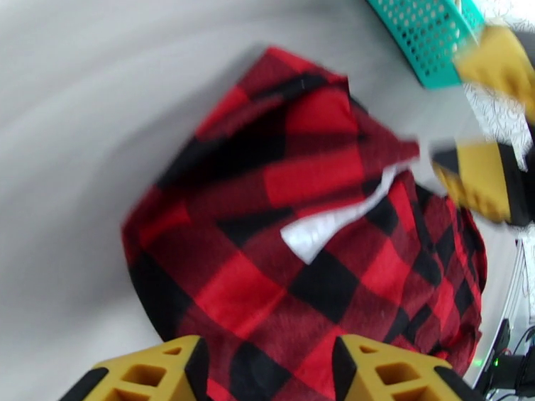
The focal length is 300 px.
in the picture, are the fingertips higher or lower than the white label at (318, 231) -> Lower.
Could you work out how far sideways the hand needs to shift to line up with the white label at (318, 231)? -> 3.3 centimetres to the right.
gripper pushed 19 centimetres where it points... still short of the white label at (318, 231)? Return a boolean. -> False
